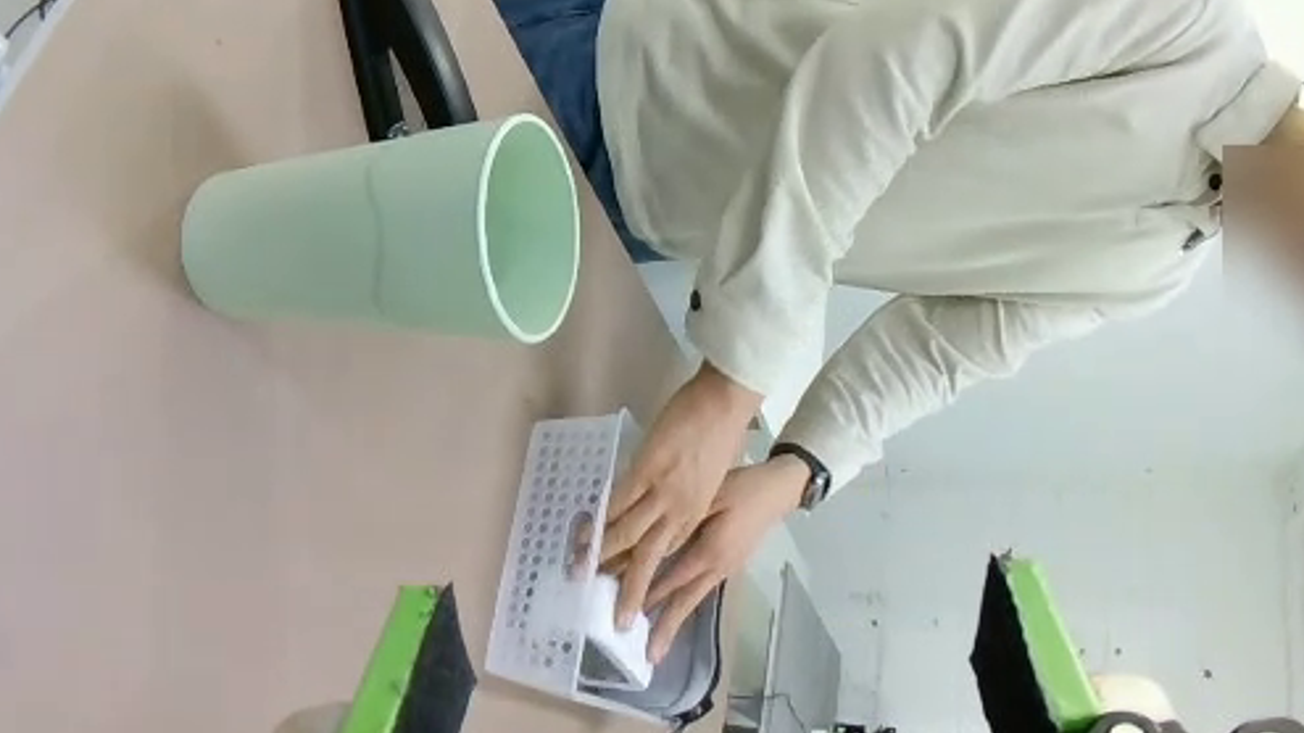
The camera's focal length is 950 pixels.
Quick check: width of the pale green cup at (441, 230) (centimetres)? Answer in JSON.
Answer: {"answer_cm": 6.9}
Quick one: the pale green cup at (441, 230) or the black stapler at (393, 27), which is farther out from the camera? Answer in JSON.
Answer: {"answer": "black stapler"}
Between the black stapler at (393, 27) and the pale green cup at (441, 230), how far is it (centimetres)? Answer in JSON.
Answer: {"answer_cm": 21.5}
